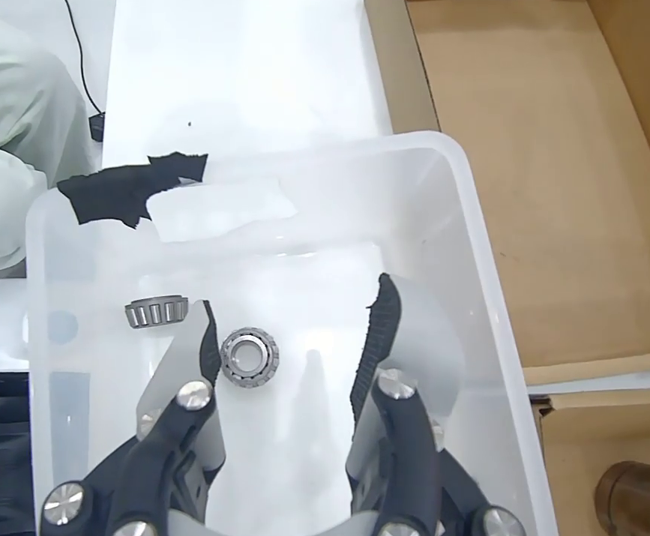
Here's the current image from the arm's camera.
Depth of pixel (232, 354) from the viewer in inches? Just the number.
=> 8.5
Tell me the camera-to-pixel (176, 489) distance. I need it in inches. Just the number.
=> 2.6
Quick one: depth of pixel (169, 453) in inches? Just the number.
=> 2.7
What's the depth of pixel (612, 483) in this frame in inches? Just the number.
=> 8.3
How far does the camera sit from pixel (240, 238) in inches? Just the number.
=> 8.7
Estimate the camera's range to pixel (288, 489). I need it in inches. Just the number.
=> 8.1
